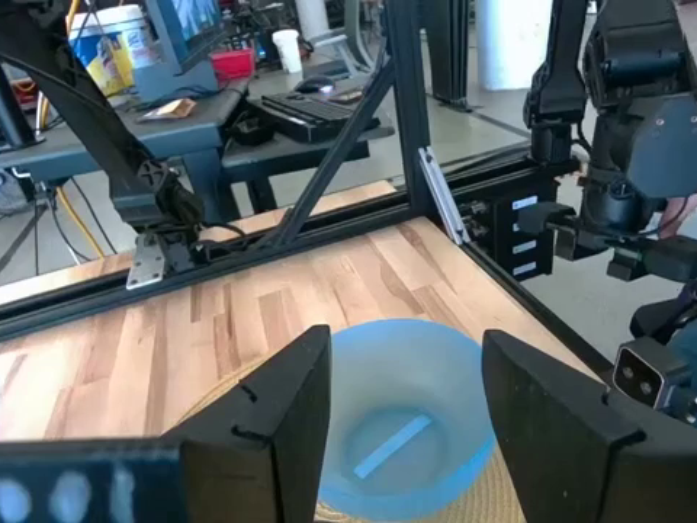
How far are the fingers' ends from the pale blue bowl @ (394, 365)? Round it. Around 31 cm to the pale blue bowl @ (394, 365).
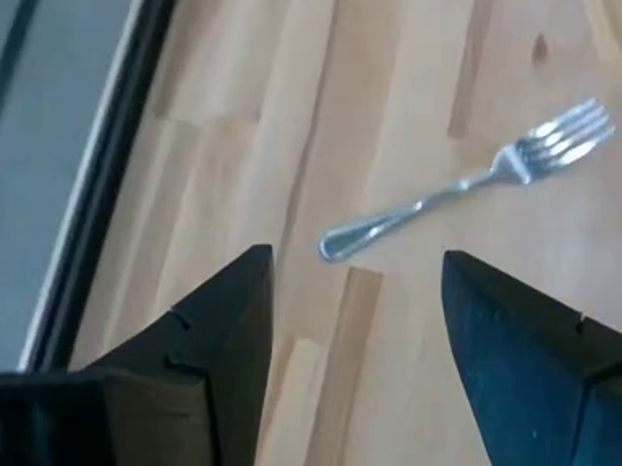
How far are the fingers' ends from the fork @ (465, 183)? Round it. Around 24 cm to the fork @ (465, 183).
